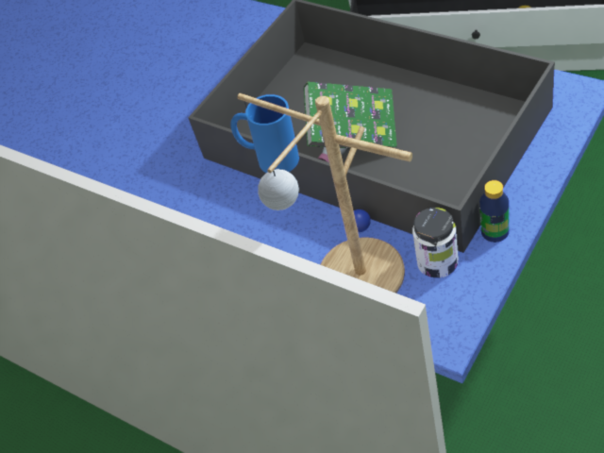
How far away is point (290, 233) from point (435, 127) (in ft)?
1.23

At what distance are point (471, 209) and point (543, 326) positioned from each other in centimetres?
98.5

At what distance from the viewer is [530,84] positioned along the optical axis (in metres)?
1.77

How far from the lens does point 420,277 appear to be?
1.59m

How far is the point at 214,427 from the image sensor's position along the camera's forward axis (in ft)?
6.69

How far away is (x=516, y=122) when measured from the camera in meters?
1.62

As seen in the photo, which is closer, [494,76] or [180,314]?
[180,314]

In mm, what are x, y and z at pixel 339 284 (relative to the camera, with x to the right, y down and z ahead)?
(50, 77, 1190)

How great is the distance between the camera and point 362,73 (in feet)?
6.41

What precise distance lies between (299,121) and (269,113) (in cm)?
47.0

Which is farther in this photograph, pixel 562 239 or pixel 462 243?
pixel 562 239

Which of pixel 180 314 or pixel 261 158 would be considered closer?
pixel 261 158

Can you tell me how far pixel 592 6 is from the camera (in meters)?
2.75

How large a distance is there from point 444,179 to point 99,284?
0.69 meters

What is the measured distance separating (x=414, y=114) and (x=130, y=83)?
68.4 cm

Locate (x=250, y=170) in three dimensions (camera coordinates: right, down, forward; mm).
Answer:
(-104, -114, 1810)

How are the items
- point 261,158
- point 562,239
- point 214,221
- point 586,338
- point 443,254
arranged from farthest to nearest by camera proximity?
point 562,239, point 586,338, point 214,221, point 443,254, point 261,158

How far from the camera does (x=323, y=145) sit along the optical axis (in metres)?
1.74

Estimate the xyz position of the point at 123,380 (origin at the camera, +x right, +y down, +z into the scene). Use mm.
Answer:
(-432, 373, 2160)

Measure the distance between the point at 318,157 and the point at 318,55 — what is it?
12.48 inches

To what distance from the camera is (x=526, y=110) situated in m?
1.65

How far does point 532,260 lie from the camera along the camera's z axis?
2.57m

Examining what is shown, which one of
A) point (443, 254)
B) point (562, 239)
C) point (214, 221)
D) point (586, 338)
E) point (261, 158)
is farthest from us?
point (562, 239)
